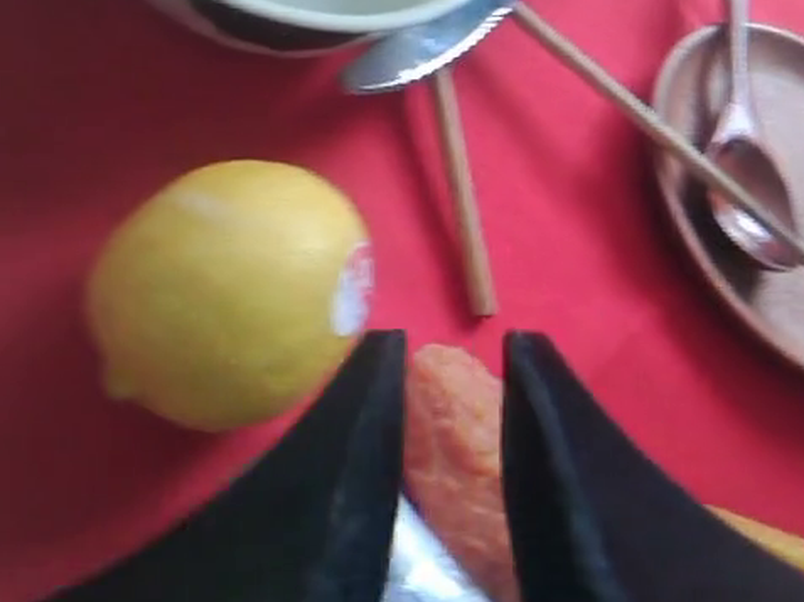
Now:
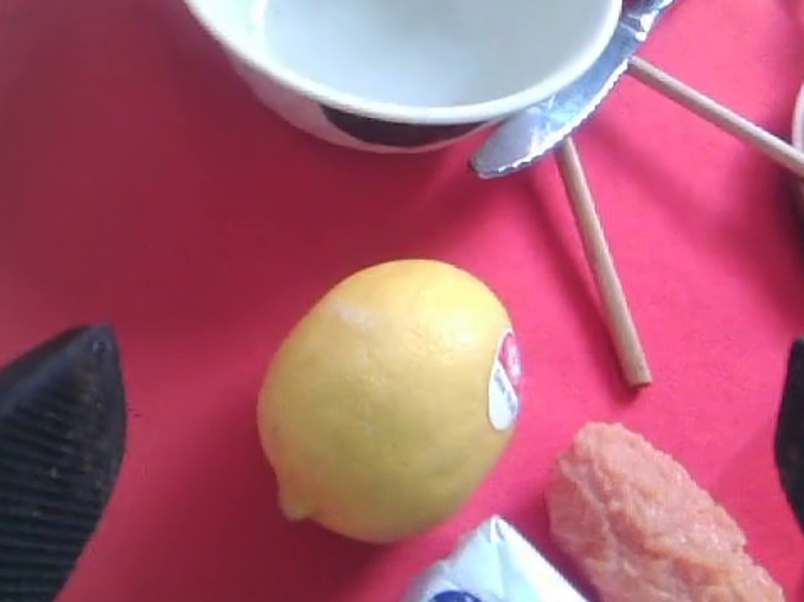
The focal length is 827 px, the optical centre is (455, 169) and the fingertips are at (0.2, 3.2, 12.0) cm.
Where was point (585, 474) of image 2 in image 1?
[420, 391]
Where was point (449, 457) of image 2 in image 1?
[286, 356]
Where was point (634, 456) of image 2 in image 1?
[469, 378]
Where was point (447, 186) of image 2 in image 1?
[313, 96]
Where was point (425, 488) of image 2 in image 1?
[259, 383]
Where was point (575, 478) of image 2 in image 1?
[410, 393]
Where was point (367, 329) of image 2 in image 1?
[212, 222]
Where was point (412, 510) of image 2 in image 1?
[243, 402]
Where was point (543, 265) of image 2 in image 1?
[404, 189]
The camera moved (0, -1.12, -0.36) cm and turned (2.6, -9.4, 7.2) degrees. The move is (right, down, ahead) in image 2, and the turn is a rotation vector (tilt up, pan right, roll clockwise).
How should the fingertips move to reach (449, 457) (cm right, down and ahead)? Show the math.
Same point in image 1: (286, 356)
Lens distortion: small
Without the rotation = (286, 356) rotated by (-2.6, 9.4, -7.2) degrees = (449, 403)
Parallax in y = 403 - 457 = -54 px
Pixels from centre = 403 - 169 = 234 px
Depth = (focal length * move down - pixels from centre * move ahead) / parallax = (827 * (-1.12) - 234 * (-0.36)) / (-54) = (-926.24 - (-84.24)) / (-54) = -842 / (-54) = 15.6 cm
Right of the camera = (x - centre x) * depth / focal length = (449 - 455) * 15.6 / 827 = -0.1 cm
Down from the camera = (y - centre y) * depth / focal length = (457 - 169) * 15.6 / 827 = 5.4 cm
Offset = (right, down, depth) - fingertips = (-0.1, 5.4, 15.6) - (0.2, 3.2, 12.0) = (-0.3, 2.2, 3.6) cm
Between the fingers? no
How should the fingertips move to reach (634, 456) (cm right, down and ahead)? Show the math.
Same point in image 1: (469, 378)
Lens distortion: small
Without the rotation = (469, 378) rotated by (-2.6, 9.4, -7.2) degrees = (637, 411)
Parallax in y = 411 - 456 = -45 px
Pixels from centre = 411 - 169 = 242 px
Depth = (focal length * move down - pixels from centre * move ahead) / parallax = (827 * (-1.12) - 242 * (-0.36)) / (-45) = (-926.24 - (-87.12)) / (-45) = -839.12 / (-45) = 18.6 cm
Right of the camera = (x - centre x) * depth / focal length = (634 - 455) * 18.6 / 827 = 4.0 cm
Down from the camera = (y - centre y) * depth / focal length = (456 - 169) * 18.6 / 827 = 6.5 cm
Offset = (right, down, depth) - fingertips = (4.0, 6.5, 18.6) - (0.2, 3.2, 12.0) = (3.8, 3.3, 6.6) cm
Between the fingers? no
